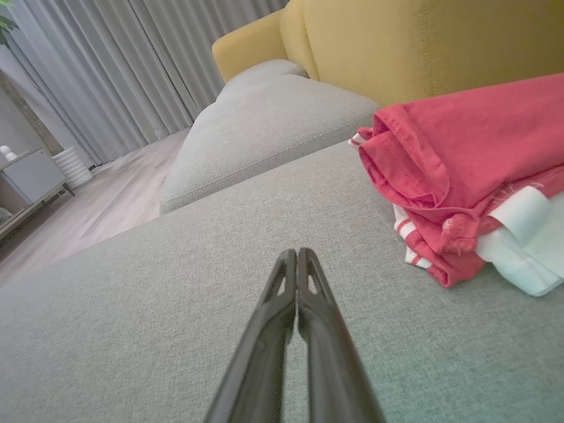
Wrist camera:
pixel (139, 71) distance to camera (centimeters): 335
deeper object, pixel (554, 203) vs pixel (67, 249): pixel (67, 249)
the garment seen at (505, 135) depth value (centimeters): 17
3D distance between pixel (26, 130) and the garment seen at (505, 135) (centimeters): 385
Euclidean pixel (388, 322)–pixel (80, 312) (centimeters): 28
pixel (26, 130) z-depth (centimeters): 289
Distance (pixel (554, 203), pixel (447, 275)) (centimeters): 7
